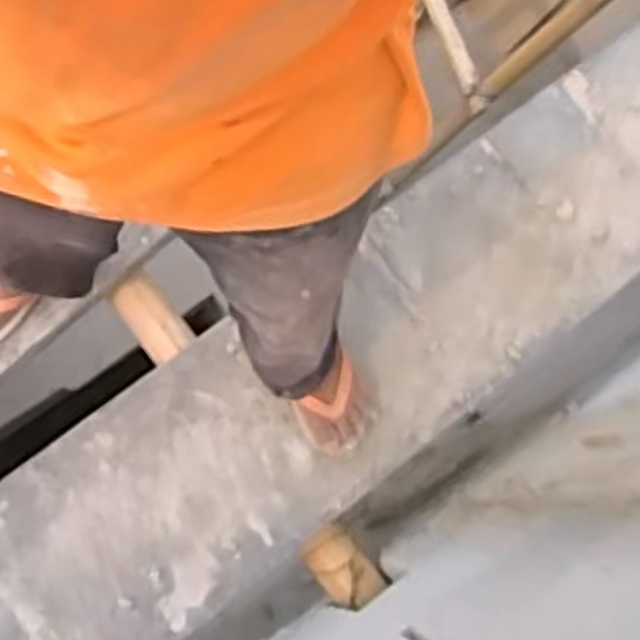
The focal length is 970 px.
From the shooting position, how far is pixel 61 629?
4.136ft

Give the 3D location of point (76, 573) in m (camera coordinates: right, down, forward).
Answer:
(-0.327, 0.337, 1.284)

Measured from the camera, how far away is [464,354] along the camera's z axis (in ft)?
4.674

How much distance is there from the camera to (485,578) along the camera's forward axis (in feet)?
3.295

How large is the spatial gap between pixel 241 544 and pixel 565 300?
0.600 m

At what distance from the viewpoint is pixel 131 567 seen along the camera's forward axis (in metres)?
1.293

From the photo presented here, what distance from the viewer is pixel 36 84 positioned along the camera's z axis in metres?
0.354

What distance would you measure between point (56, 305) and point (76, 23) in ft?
3.565

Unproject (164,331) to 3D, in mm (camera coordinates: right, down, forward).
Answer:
(-232, 16, 1422)

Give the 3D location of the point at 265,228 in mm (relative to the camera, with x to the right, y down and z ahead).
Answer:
(-36, -60, 625)

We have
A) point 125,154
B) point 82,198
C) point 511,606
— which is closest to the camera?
point 125,154

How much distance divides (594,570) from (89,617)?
72.4 cm

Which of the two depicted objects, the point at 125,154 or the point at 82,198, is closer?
the point at 125,154

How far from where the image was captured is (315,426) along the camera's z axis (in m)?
1.351

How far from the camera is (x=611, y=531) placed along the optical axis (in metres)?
0.863

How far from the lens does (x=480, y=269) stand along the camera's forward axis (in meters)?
1.458

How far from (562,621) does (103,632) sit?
0.717 meters

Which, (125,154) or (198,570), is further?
(198,570)

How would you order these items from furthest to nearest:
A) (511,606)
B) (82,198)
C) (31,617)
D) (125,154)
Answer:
(31,617)
(511,606)
(82,198)
(125,154)

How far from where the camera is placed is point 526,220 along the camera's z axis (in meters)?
1.485

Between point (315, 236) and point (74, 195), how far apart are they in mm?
175

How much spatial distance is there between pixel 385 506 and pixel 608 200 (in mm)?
699

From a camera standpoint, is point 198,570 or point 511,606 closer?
point 511,606
